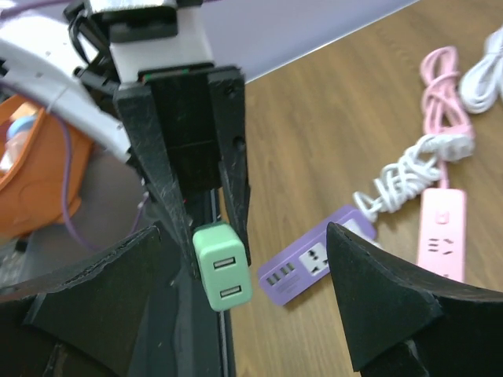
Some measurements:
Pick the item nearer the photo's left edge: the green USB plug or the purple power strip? the green USB plug
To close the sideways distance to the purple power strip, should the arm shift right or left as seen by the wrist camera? right
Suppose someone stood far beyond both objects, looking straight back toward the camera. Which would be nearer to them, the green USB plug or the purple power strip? the purple power strip
